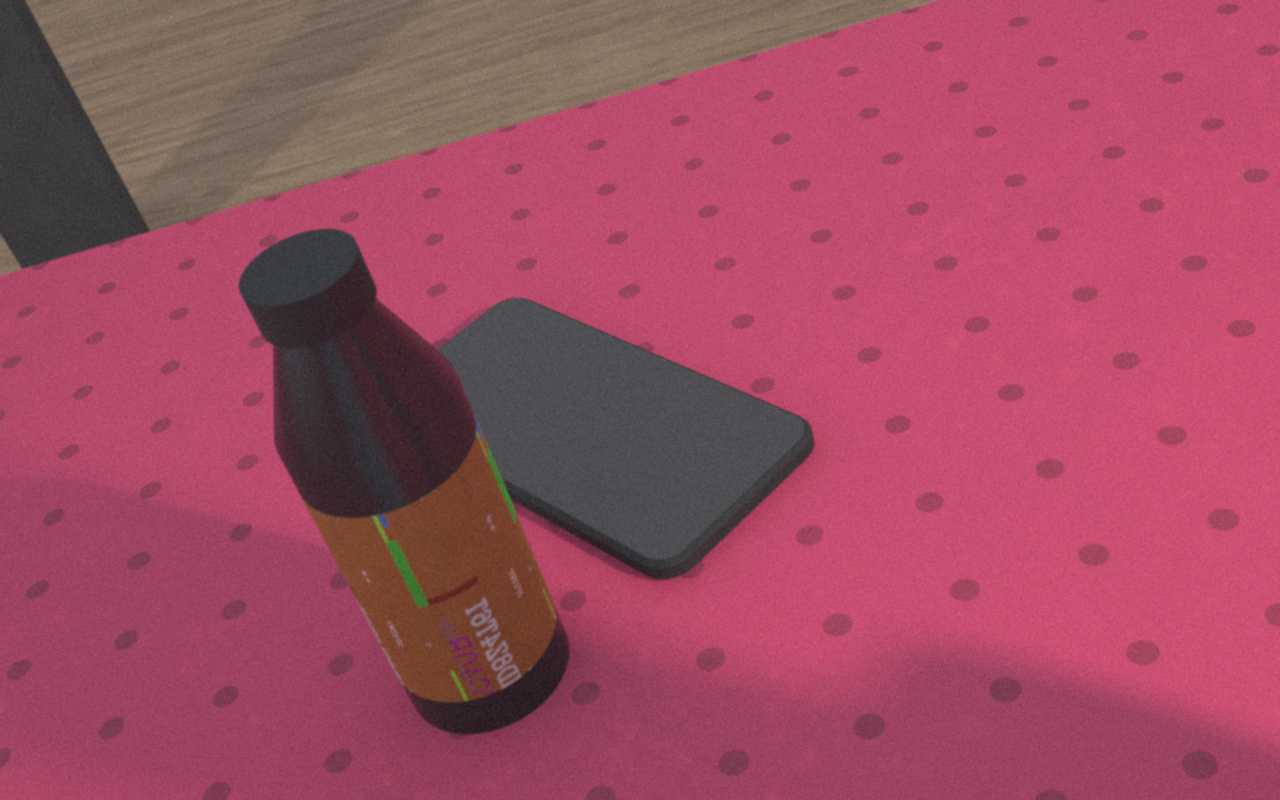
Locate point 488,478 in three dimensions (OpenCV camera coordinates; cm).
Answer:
(-4.0, 2.1, 42.0)

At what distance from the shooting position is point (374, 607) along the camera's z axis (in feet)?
1.403

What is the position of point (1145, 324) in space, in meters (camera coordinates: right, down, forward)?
(0.163, -0.024, 0.516)

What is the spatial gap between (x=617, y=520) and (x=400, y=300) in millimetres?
181

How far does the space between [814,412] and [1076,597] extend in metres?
0.116

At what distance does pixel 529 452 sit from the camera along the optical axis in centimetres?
53.1

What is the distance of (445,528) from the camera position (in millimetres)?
409

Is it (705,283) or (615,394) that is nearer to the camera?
(615,394)

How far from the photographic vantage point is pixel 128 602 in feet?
1.763

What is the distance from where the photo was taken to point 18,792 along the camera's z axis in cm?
48.4

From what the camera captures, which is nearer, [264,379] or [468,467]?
[468,467]

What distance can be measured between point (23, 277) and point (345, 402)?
15.85 inches

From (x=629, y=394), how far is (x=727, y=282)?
73 mm

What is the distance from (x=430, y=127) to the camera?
7.101 feet

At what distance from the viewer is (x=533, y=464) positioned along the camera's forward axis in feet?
1.726

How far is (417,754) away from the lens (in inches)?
17.96

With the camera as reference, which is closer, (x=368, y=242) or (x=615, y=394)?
(x=615, y=394)
